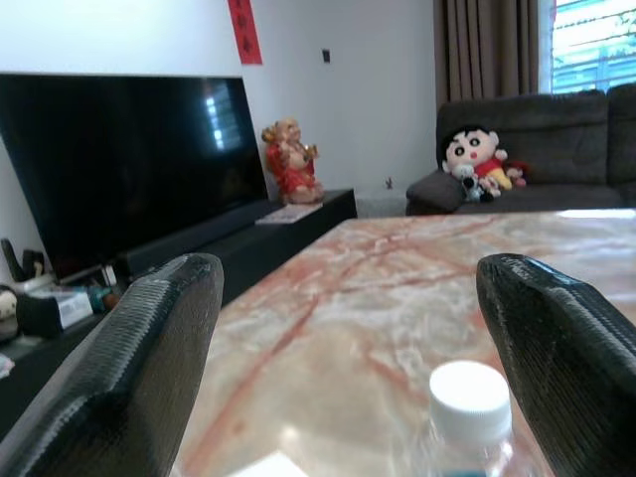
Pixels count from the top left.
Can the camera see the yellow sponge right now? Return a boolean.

false

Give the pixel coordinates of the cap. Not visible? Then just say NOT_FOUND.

(468, 397)

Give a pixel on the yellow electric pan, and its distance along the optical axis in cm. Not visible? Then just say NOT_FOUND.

NOT_FOUND

